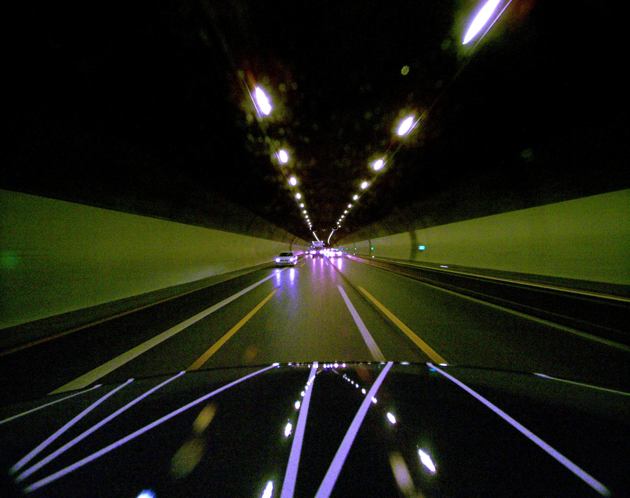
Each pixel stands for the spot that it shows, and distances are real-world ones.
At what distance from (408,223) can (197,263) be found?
19495mm

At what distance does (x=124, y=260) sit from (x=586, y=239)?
16.8 m

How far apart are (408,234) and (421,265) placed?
6971 millimetres

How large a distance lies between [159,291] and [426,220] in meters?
19.4

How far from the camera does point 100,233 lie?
7.01m

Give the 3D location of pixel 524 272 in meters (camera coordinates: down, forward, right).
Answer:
(1.01, 10.35, 9.75)

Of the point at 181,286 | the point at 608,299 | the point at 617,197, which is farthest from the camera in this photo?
the point at 181,286

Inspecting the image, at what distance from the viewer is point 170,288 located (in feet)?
32.7

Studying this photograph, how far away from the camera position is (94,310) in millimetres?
6601

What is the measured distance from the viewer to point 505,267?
11471mm

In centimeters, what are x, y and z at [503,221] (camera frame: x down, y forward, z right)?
(-158, 1163, 982)

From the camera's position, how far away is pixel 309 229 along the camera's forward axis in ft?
201

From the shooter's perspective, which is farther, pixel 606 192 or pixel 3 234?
pixel 606 192

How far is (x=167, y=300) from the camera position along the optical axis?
7720 mm

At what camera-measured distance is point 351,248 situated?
237 feet

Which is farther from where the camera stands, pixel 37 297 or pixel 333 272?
pixel 333 272

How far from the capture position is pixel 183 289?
9932mm

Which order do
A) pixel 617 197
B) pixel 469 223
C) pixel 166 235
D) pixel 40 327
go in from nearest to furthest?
pixel 40 327, pixel 617 197, pixel 166 235, pixel 469 223

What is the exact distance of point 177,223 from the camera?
1048 centimetres

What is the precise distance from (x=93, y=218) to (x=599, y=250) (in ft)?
54.8

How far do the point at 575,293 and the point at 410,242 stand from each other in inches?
675

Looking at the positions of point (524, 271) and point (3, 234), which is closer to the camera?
point (3, 234)

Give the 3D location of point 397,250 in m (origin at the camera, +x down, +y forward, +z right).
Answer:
(-0.18, 27.93, 10.26)
